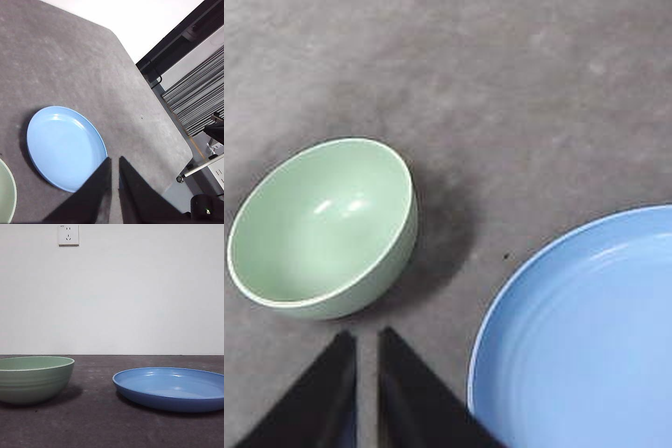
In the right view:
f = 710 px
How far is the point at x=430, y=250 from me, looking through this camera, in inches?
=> Somewhere near 19.0 inches.
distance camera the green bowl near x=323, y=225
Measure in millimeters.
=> The depth is 523 millimeters.
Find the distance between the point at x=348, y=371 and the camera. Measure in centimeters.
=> Depth: 10.6 centimeters.
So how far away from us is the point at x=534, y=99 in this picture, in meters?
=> About 0.534 meters from the camera.
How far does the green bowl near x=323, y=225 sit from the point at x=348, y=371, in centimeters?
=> Roughly 42.5 centimeters in a straight line.
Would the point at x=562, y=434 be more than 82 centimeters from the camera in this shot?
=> No
